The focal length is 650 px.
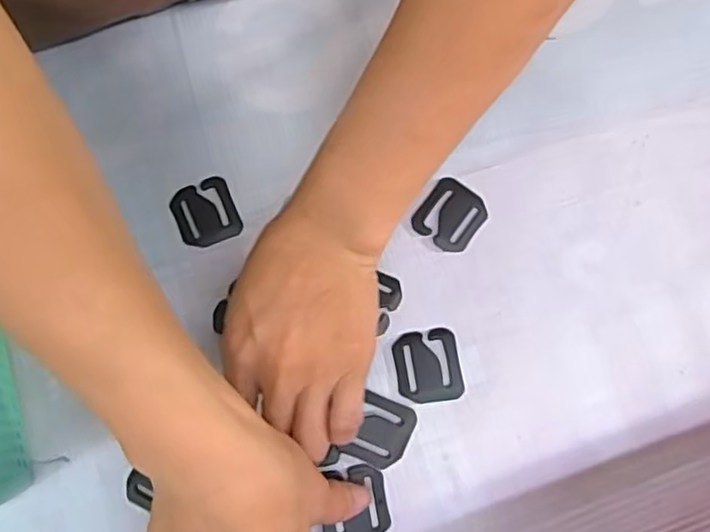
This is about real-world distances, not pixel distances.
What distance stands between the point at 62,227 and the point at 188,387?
7.0 centimetres

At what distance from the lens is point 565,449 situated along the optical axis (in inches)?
13.27

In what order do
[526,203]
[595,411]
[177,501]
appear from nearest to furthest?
[177,501] → [595,411] → [526,203]

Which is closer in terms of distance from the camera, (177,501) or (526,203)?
(177,501)

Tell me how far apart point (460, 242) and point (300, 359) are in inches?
5.02

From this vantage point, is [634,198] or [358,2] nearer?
[634,198]

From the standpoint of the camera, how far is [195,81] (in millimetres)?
402

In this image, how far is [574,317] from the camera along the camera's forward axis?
0.356 metres

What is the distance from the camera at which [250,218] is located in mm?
380

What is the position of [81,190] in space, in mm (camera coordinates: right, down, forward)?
(-96, -27, 232)

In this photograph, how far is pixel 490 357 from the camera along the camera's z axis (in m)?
0.354

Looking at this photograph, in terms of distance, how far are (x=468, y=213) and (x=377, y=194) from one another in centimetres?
10.7

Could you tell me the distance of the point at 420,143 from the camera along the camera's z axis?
0.267 m

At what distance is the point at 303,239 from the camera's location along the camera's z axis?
0.297 meters

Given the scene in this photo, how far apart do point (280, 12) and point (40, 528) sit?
323mm

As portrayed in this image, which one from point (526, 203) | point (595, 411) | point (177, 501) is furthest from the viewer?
point (526, 203)

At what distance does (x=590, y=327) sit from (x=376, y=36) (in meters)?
0.217

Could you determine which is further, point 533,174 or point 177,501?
point 533,174

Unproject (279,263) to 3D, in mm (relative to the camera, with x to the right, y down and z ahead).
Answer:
(-34, -1, 299)

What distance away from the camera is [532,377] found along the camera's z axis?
348 millimetres

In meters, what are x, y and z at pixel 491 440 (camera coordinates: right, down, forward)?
(0.073, 0.093, 0.343)

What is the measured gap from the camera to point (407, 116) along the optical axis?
264 millimetres

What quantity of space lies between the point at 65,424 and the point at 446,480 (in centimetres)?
20.6
